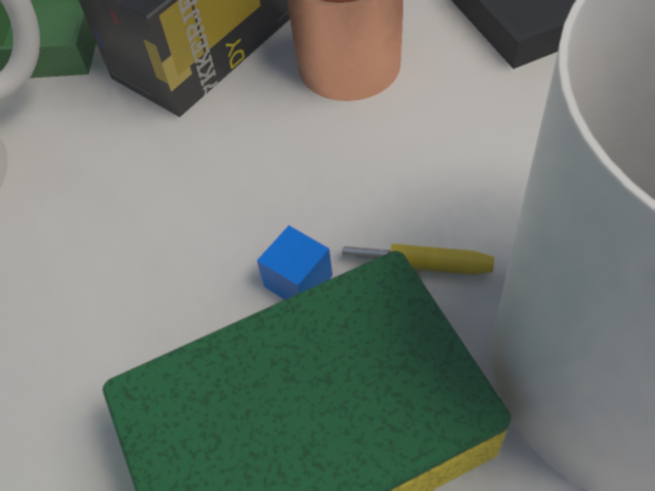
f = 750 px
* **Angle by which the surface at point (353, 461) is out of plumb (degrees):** 90°
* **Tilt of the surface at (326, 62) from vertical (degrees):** 1°
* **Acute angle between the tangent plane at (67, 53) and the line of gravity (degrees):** 0°
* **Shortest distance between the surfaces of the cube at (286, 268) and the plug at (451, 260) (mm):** 7 mm
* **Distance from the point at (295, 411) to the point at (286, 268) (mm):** 58 mm
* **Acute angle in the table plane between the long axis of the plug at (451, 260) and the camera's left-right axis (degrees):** 9°
